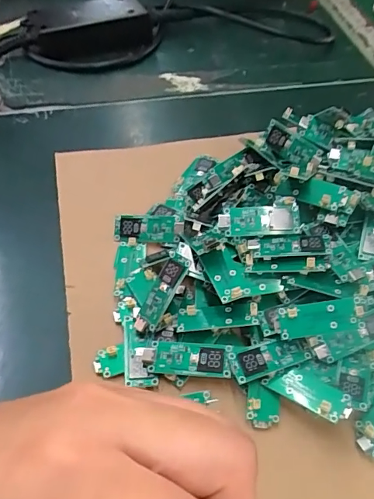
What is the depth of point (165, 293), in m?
0.265
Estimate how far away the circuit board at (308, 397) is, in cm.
24.5
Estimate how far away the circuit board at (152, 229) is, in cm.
31.2
